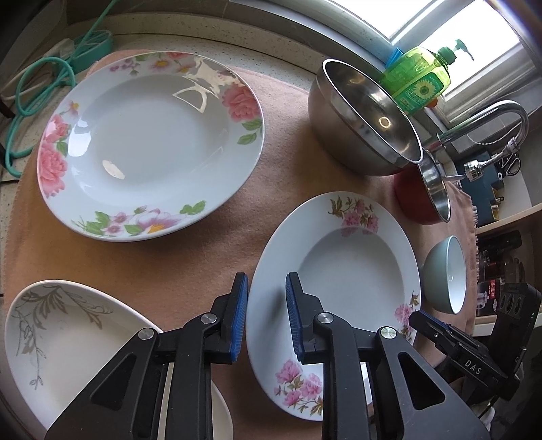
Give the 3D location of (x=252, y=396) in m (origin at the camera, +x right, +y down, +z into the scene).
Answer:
(-0.011, 0.131, 0.119)

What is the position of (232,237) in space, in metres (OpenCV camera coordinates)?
(-0.025, 0.009, 0.145)

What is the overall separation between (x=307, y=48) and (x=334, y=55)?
0.192ft

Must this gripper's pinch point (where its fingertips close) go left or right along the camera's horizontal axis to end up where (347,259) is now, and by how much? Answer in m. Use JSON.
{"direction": "right", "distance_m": 0.069}

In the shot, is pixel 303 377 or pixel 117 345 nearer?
pixel 117 345

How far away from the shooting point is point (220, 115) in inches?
5.91

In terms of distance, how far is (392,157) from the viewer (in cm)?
14.7

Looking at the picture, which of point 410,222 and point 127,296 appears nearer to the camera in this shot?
point 127,296

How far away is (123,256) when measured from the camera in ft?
0.372

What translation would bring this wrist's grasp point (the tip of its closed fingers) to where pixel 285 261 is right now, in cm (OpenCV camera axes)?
(1.2, -1.1, 0.2)

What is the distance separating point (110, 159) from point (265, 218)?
0.436 feet

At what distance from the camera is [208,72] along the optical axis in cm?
14.4

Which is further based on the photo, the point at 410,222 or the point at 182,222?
the point at 410,222

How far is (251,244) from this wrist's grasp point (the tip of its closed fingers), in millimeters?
31

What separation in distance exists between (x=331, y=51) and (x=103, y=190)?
1.369ft

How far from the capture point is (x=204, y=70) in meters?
0.143

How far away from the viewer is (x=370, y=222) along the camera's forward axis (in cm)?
17.7

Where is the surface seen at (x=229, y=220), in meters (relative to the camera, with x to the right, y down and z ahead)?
(-0.027, -0.003, 0.147)

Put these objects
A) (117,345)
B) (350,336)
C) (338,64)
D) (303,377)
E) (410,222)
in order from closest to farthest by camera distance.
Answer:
(350,336), (117,345), (303,377), (338,64), (410,222)

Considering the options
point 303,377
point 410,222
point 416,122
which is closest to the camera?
point 303,377

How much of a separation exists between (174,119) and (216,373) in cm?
20.3

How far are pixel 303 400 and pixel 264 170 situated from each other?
0.184 metres

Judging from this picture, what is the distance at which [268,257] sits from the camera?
0.126 m

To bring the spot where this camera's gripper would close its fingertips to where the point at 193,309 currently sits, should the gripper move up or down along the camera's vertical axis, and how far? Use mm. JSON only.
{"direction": "down", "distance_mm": 21}

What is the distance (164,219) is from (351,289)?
156 mm

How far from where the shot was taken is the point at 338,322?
75mm

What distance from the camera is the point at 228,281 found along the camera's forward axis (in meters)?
0.138
